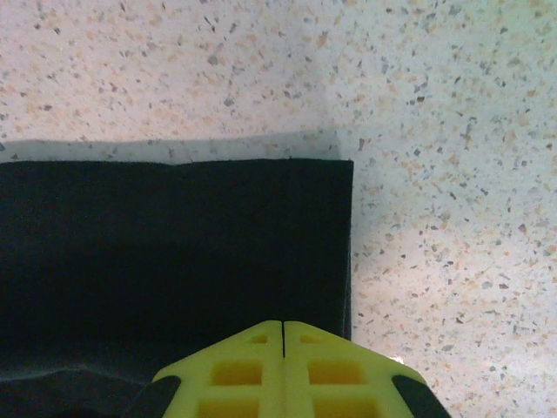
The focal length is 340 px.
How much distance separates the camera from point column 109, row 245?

Point column 109, row 245 appears at a camera distance of 0.141 metres.

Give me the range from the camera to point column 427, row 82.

From the lens, point column 427, row 82 is about 0.129 metres away.

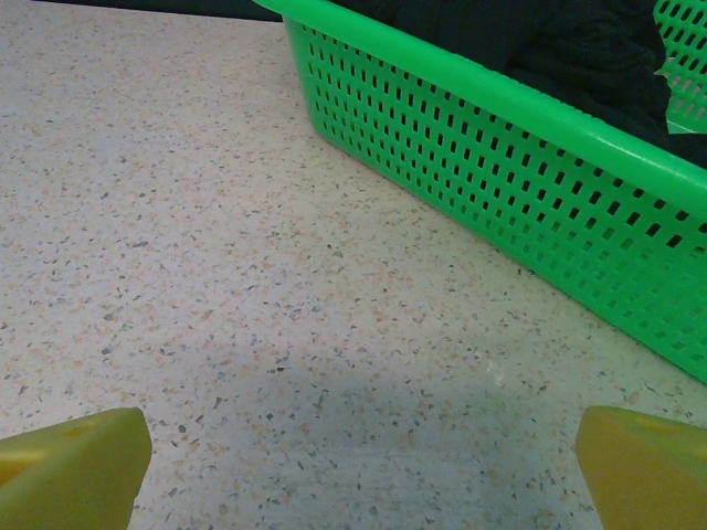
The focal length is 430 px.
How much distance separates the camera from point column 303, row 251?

Point column 303, row 251 appears at a camera distance of 0.224 metres.

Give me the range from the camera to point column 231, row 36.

From the lens, point column 231, row 36 is about 0.374 metres away.

